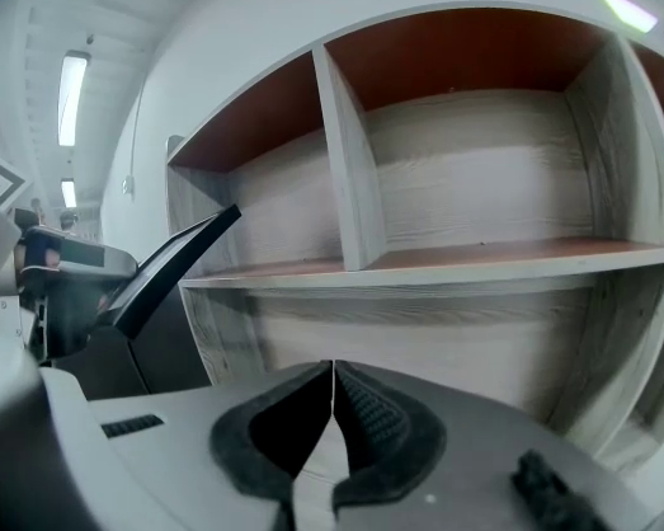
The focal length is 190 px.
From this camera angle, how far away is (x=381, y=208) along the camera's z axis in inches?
9.31

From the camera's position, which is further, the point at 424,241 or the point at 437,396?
the point at 424,241

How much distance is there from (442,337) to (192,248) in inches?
12.13

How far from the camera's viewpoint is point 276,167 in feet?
1.016

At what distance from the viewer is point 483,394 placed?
0.722ft

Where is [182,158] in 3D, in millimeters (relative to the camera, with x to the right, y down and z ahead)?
(-250, -180, 249)

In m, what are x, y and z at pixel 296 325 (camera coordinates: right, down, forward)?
(-0.067, 0.114, 0.350)

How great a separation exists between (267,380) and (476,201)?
0.272 m

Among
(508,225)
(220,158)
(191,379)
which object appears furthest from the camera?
(191,379)

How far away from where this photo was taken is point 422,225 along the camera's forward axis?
9.06 inches

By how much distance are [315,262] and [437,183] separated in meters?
0.187

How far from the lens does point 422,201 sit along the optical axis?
0.225 meters

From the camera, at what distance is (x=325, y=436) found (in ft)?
0.988

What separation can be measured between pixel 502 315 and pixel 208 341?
18.67 inches

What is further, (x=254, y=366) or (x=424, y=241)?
(x=254, y=366)

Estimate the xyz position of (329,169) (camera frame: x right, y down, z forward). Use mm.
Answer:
(-4, -144, 270)

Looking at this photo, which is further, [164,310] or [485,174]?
[164,310]

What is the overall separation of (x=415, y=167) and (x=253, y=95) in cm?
21.3

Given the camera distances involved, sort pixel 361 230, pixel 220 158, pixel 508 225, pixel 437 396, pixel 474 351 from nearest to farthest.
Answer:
pixel 437 396
pixel 361 230
pixel 508 225
pixel 474 351
pixel 220 158

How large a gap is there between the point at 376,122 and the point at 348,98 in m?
0.089

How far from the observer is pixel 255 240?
0.359 meters

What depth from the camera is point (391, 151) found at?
0.749 feet

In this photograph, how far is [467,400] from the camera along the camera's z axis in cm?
5.5
